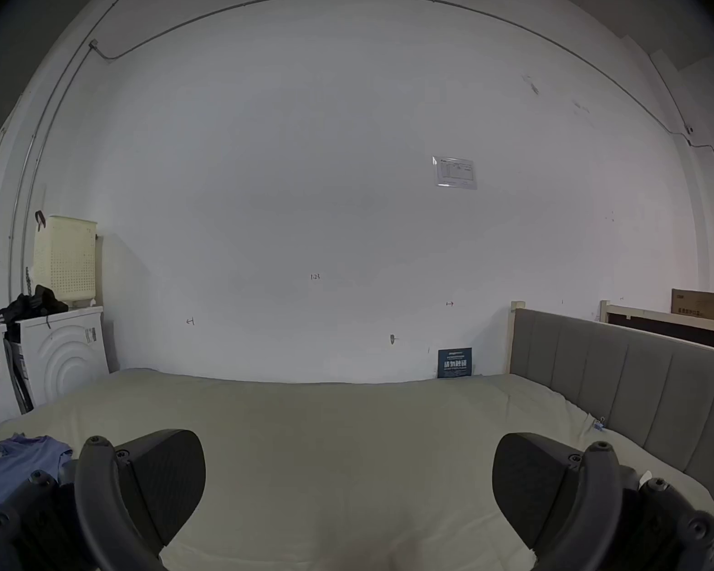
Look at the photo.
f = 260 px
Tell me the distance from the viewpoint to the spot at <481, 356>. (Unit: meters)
1.170
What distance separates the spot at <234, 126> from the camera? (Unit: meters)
1.106
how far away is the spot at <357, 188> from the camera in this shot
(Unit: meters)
1.140
